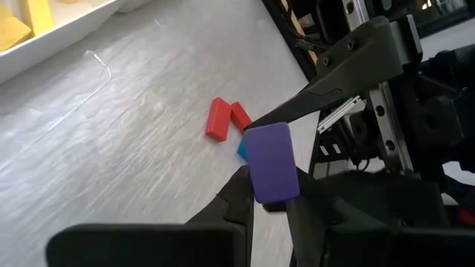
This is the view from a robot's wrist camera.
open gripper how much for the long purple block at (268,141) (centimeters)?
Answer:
1.5 cm
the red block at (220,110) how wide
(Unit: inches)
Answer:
1.3 in
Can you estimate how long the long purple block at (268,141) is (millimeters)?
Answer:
25 mm
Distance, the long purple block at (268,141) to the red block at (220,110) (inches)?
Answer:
11.2 in
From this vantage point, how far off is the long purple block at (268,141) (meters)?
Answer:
0.080 m
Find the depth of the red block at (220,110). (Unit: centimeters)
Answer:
36.0 cm
